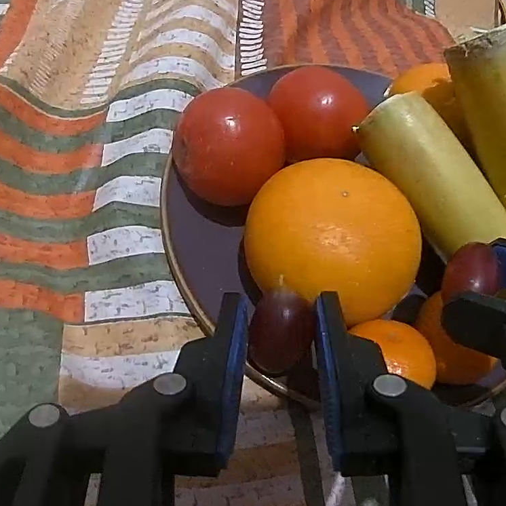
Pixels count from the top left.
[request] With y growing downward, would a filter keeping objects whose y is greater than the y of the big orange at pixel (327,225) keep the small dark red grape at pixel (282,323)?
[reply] yes
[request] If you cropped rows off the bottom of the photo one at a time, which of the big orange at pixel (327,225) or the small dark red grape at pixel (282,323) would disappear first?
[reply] the small dark red grape
